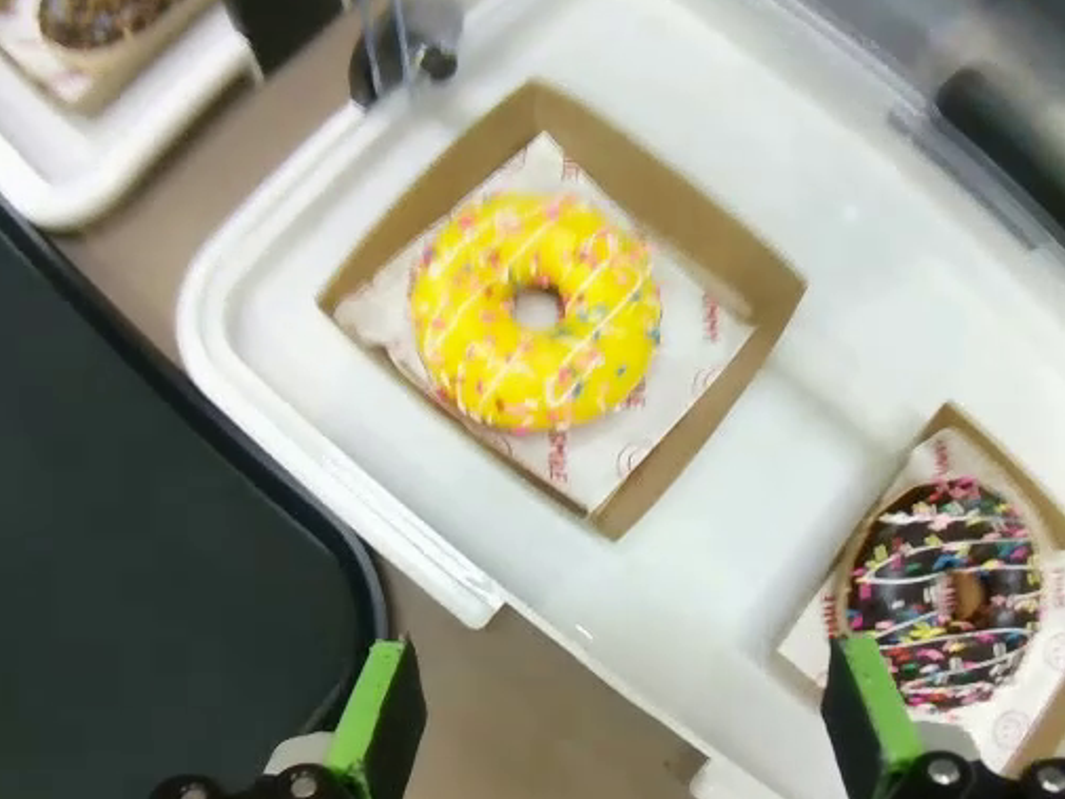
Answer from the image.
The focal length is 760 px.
Operator: Would the part of the white tray seen at x=741, y=87 be in the half of this photo touching the neighbouring image if the neighbour went on the right?
Robot: Yes
Operator: Is the white tray seen at x=741, y=87's pixel x-coordinate less than half the image width?
Robot: No
